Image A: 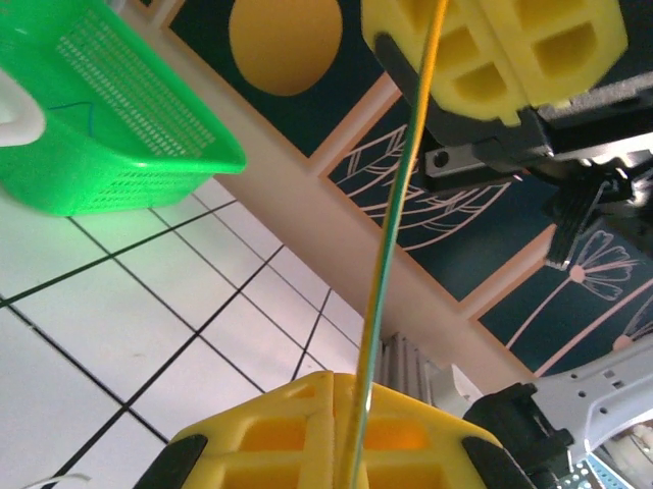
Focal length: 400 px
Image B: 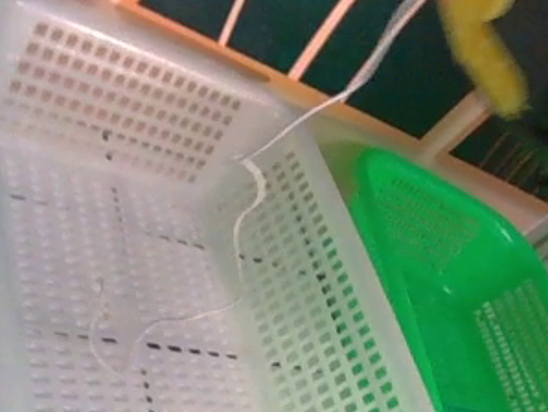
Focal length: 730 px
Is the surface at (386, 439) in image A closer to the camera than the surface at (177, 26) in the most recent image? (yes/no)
yes
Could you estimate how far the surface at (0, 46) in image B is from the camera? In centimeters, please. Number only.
44.8
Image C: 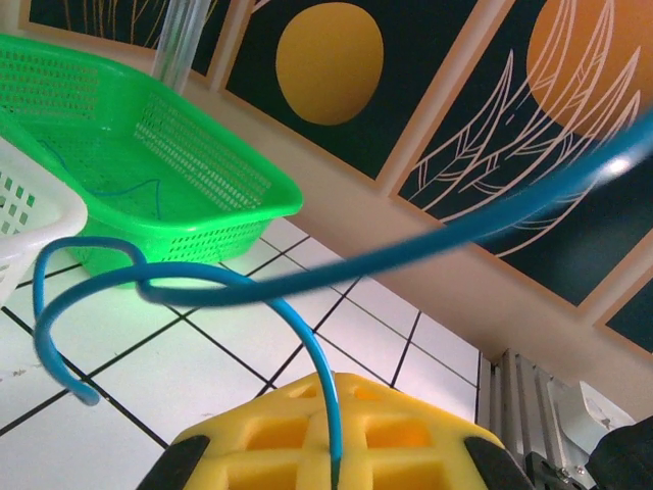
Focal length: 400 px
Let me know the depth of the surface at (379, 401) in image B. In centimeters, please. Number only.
44.0
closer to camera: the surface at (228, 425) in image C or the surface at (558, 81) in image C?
surface at (228, 425) in image C
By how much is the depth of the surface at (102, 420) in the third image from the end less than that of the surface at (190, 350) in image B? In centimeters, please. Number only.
23.8
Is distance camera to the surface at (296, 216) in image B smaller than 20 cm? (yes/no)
no
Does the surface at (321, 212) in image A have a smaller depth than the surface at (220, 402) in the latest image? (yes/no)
no
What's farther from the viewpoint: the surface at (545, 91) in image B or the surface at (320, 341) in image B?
surface at (320, 341) in image B
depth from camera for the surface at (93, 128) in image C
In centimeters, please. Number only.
56.4
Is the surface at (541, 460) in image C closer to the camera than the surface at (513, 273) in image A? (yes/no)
yes
